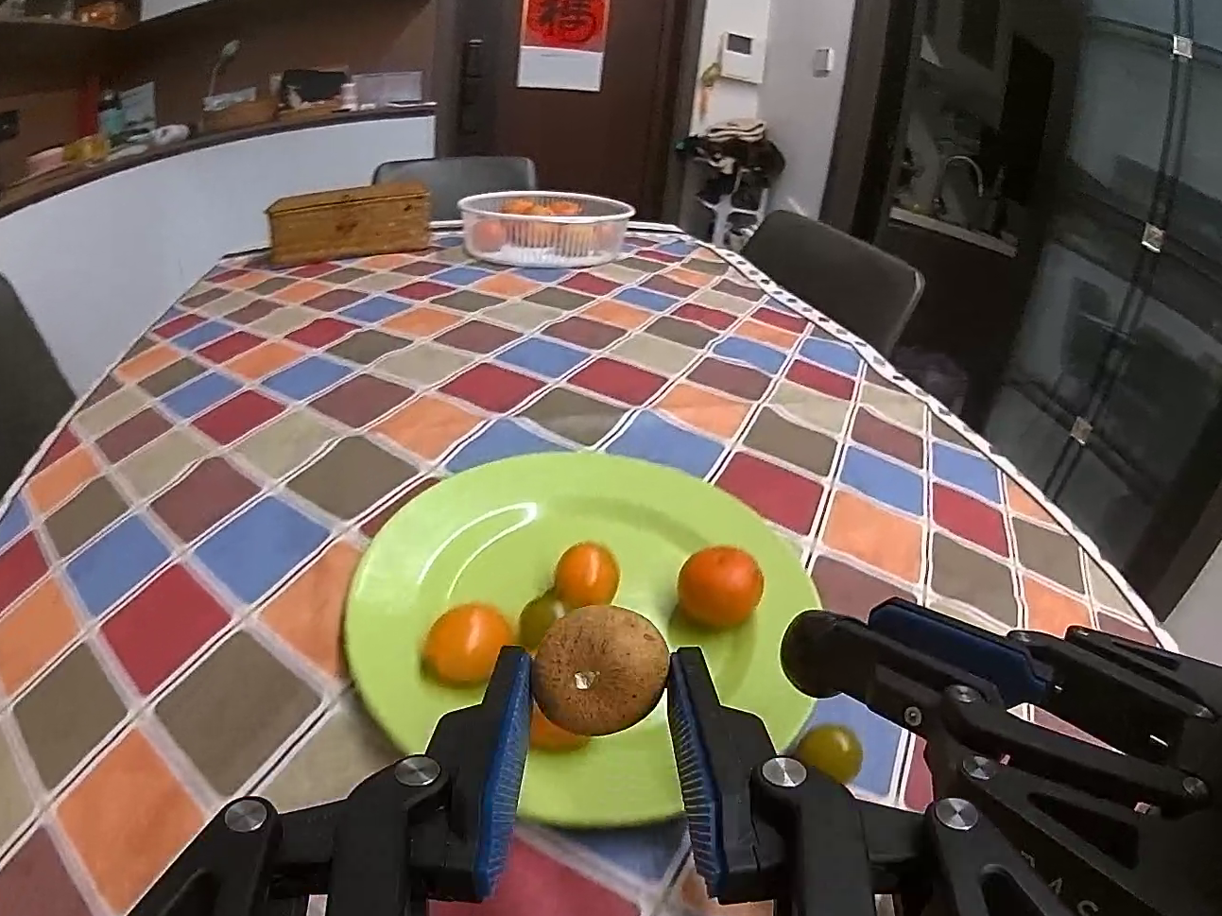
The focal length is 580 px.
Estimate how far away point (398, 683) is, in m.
0.22
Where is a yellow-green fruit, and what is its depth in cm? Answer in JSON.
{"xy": [831, 751], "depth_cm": 20.3}
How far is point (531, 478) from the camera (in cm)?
32.9
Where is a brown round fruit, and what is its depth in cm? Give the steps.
Location: (602, 673)
Endpoints: (532, 674), (667, 667)
Apparent size = √((667 - 532)² + (674 - 667)²) = 135 px
Real size ≈ 2.6 cm
Distance = focal length · real size / apparent size = 580 · 2.6 / 135 = 11.2 cm
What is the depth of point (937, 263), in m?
1.84
